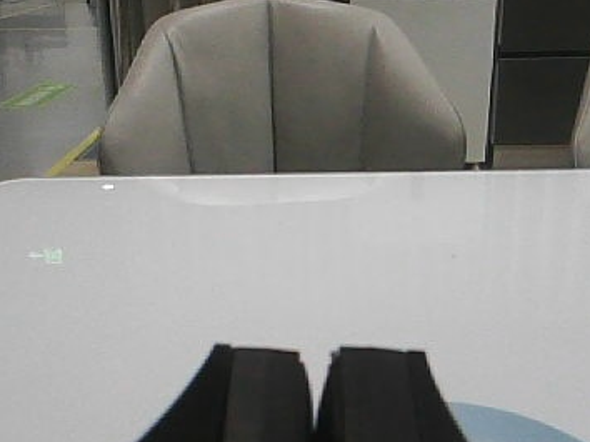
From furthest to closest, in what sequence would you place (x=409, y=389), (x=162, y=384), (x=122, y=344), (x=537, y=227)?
1. (x=537, y=227)
2. (x=122, y=344)
3. (x=162, y=384)
4. (x=409, y=389)

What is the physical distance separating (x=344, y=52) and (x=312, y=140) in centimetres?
13.3

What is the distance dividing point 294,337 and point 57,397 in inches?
6.17

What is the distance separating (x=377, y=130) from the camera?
114.8 cm

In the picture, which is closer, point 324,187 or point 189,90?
point 324,187

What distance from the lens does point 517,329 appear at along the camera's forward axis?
0.56 meters

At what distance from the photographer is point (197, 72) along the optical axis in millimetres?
1155

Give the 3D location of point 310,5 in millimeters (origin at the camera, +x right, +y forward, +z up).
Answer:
(23, 1195, 314)

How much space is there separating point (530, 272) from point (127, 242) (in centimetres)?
34.9

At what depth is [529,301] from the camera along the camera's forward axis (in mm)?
598

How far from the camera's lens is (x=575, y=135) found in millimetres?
1001

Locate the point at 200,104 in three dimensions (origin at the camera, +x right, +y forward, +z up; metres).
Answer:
(-0.133, 1.158, 0.165)

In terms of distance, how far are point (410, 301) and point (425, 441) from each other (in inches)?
20.36

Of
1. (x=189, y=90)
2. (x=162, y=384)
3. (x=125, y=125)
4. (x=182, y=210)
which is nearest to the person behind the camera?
(x=162, y=384)

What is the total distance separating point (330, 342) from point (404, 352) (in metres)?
0.44

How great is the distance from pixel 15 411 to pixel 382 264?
0.31m

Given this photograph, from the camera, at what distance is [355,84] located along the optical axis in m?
1.16

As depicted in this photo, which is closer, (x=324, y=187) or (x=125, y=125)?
(x=324, y=187)

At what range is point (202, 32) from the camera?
116.3 centimetres

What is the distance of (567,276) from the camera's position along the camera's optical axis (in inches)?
25.21

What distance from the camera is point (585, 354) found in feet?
1.72

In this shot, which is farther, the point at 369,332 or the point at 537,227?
the point at 537,227

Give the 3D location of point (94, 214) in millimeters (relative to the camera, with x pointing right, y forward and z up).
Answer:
(-197, 809, 7)
